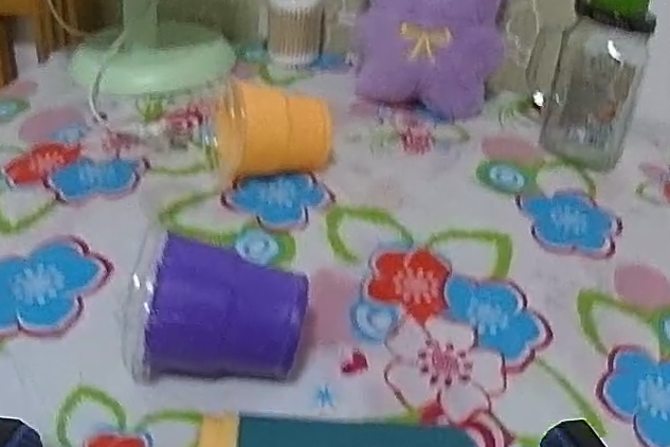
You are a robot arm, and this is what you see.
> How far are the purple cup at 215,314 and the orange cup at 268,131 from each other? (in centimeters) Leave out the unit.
18.6
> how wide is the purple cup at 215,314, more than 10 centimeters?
no
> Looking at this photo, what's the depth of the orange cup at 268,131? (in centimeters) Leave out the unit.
44.1
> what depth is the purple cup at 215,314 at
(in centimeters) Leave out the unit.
29.1
